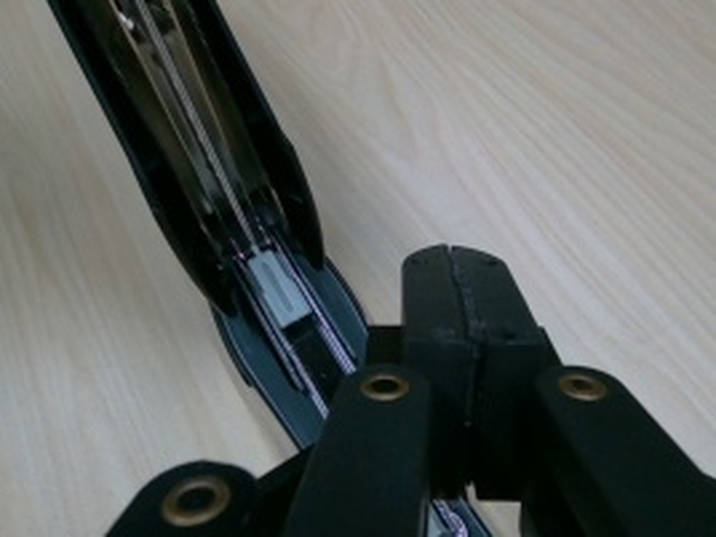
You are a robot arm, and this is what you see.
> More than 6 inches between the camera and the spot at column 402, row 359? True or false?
false
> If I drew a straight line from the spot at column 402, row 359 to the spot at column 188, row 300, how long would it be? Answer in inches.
The distance is about 7.3 inches.
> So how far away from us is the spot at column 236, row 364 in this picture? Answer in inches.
It's about 9.1 inches away.
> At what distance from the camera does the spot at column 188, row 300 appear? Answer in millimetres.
About 252 millimetres from the camera.
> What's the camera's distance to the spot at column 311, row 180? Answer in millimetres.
Approximately 275 millimetres.
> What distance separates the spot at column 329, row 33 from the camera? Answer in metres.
Somewhere near 0.318 metres.
